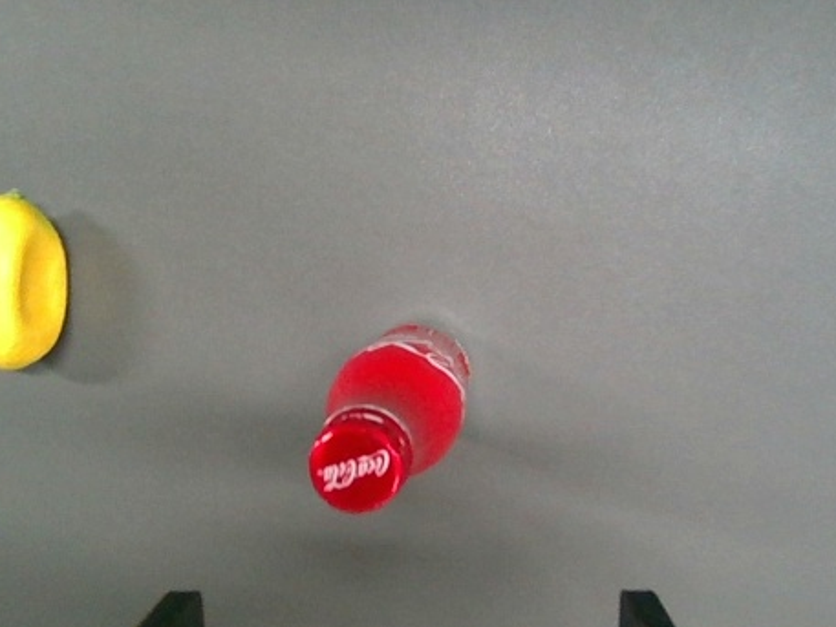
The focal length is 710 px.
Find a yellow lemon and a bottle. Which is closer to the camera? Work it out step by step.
Yellow lemon: pixel (2, 278), depth ≈ 32.5 cm
Bottle: pixel (396, 399), depth ≈ 21.3 cm
Depths: 21.3 < 32.5
Answer: bottle
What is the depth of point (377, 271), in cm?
35.7
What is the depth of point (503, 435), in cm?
36.6
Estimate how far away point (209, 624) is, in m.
0.391
